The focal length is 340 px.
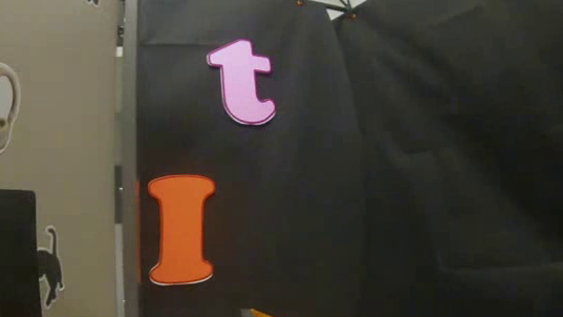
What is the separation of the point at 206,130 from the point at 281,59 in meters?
0.370

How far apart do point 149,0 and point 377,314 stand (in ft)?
4.213

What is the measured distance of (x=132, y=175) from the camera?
1.065ft

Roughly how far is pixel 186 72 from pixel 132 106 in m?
0.565

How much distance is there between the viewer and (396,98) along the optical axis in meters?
0.978

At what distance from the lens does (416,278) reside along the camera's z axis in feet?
2.801

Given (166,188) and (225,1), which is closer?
(166,188)

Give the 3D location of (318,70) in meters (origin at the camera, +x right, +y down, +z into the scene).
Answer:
(0.133, -0.309, 1.046)

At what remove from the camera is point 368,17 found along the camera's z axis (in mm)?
1072

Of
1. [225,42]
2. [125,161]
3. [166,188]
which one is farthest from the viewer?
[225,42]

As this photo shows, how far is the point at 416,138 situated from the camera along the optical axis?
92.3 centimetres

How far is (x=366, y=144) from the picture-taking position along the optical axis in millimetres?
1041

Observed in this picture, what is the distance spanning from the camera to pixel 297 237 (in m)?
0.903

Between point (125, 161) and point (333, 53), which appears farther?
point (333, 53)

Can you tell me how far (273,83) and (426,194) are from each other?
560 millimetres

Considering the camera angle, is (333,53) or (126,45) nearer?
(126,45)

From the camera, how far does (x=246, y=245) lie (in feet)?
2.749

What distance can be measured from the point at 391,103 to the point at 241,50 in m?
0.481

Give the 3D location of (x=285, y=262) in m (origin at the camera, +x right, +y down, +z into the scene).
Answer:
(0.025, 0.315, 0.879)

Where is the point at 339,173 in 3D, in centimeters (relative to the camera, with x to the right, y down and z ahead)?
(17.3, 4.7, 98.6)

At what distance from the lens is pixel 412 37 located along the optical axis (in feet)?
3.042

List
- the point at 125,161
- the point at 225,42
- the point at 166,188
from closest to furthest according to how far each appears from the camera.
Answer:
the point at 125,161 → the point at 166,188 → the point at 225,42

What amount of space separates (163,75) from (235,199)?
419 millimetres
